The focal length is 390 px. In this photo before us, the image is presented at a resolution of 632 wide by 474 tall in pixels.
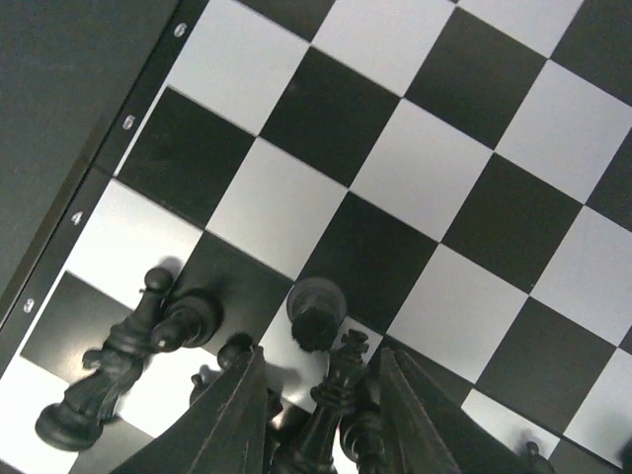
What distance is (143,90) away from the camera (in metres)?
0.116

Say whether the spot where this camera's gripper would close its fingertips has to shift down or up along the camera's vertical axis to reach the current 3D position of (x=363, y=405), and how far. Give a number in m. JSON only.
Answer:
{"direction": "down", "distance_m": 0.018}

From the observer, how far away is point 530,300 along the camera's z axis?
0.116 meters

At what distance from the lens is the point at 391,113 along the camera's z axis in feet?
0.375

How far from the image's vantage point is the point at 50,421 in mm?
105

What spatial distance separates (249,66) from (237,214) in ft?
0.145

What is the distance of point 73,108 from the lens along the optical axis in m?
0.131

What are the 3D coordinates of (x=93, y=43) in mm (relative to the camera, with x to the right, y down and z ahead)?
(-74, -66, 130)

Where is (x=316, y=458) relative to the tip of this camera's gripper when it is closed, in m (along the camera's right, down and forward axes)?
(-0.002, 0.027, 0.009)

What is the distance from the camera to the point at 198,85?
0.378 ft

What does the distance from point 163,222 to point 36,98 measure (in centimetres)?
6.8

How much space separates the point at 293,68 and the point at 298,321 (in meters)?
0.074

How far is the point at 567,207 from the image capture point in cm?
11.4

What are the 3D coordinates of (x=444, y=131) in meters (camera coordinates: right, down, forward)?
(0.039, -0.032, 0.114)

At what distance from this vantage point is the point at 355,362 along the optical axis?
0.352ft

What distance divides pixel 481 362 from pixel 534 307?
2.3 centimetres

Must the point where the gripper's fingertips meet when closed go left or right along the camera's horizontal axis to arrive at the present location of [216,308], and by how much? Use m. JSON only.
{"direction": "left", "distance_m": 0.032}

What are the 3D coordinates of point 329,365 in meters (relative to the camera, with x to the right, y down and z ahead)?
(0.005, 0.037, 0.111)

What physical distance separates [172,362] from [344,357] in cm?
5.3

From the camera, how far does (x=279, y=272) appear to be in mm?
117

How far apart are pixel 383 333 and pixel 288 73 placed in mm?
83

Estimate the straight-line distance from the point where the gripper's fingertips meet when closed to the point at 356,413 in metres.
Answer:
0.031
